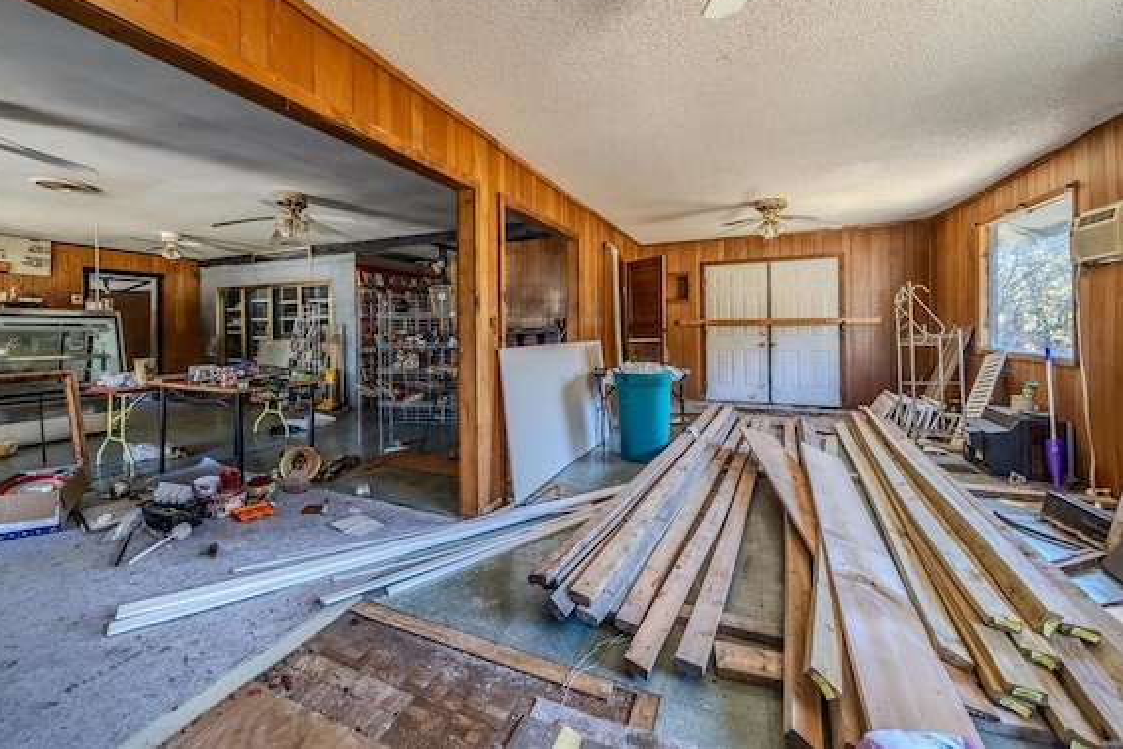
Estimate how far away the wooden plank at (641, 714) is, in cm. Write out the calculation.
Edges: (649, 693), (640, 729)
Actual size ≈ 12.1 cm
Size in pixels = √((649 − 640)² + (729 − 693)²) = 37 px
Focal length ≈ 470 px
Depth = focal length × actual size ÷ size in pixels = 470 × 12.1 ÷ 37 = 153.7 cm
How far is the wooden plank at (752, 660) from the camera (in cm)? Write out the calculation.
Edges: (713, 658), (782, 668)
Actual size ≈ 24.9 cm
Size in pixels = √((782 − 713)² + (668 − 658)²) = 70 px
Depth = focal length × actual size ÷ size in pixels = 470 × 24.9 ÷ 70 = 167.2 cm
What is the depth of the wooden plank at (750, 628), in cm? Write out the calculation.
Edges: (719, 621), (783, 636)
Actual size ≈ 25.7 cm
Size in pixels = √((783 − 719)² + (636 − 621)²) = 66 px
Depth = focal length × actual size ÷ size in pixels = 470 × 25.7 ÷ 66 = 183.0 cm
